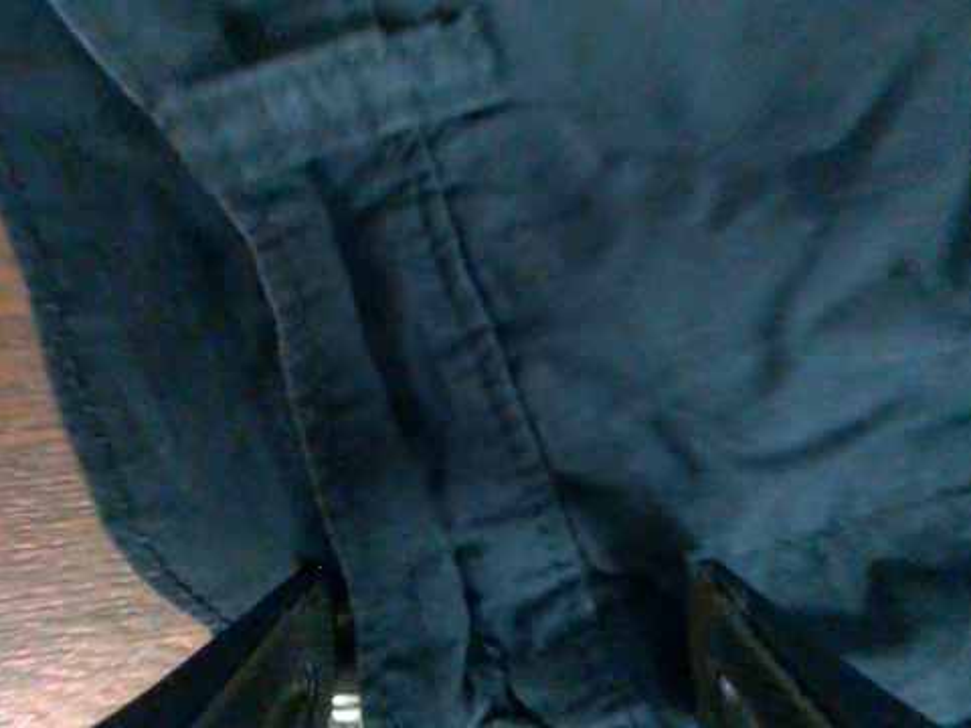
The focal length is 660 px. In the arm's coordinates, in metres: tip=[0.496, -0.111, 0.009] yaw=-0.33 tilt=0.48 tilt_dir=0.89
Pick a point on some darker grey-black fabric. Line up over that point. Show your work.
Darker grey-black fabric: at (563, 296)
Where the gripper would land: (512, 597)
Error right in the image ≈ 0.005 m
Error up in the image ≈ 0.043 m
Image right, in the arm's axes = (cos(yaw), sin(yaw)) = (cos(-0.33), sin(-0.33)) = (0.946, -0.324)
Image up, in the arm's axes = (-sin(yaw), cos(yaw)) = (0.324, 0.946)
Move = error right * image right + error up * image up = 0.005 * (0.946, -0.324) + 0.043 * (0.324, 0.946) = (0.019, 0.039) m
Target = tip + move = (0.496, -0.111) + (0.019, 0.039) = (0.515, -0.072) m
Distance to move = sqrt(0.019^2 + 0.039^2) = 0.043 m
Already lined up (within 0.02 m)? 0.043 >= 0.02, so no
